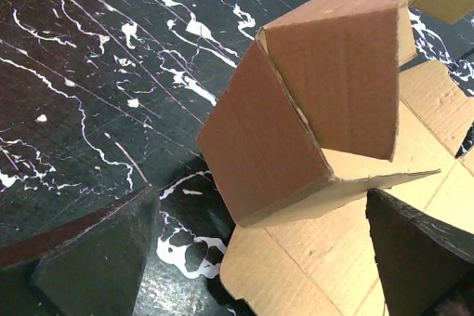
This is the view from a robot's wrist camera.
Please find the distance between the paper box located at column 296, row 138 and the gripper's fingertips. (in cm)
4 cm

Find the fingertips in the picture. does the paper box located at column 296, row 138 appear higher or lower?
higher

